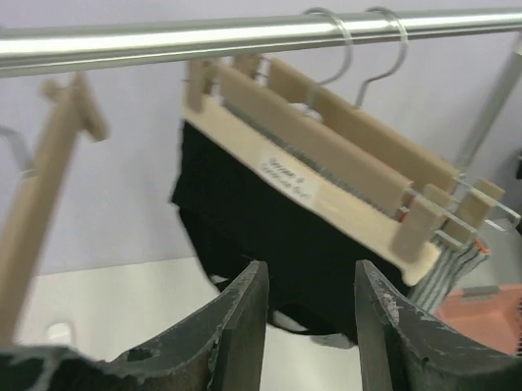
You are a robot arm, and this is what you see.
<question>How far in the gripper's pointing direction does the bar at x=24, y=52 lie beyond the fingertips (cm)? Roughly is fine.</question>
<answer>It's 9 cm.</answer>
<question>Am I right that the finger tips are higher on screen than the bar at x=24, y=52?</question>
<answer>No.</answer>
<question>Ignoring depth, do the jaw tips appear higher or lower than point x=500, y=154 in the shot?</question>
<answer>In the shot, the jaw tips appear lower than point x=500, y=154.</answer>
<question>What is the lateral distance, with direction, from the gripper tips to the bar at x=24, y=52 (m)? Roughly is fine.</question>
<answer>0.12 m left, more or less.</answer>
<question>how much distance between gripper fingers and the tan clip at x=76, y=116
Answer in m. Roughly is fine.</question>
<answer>About 0.23 m.</answer>
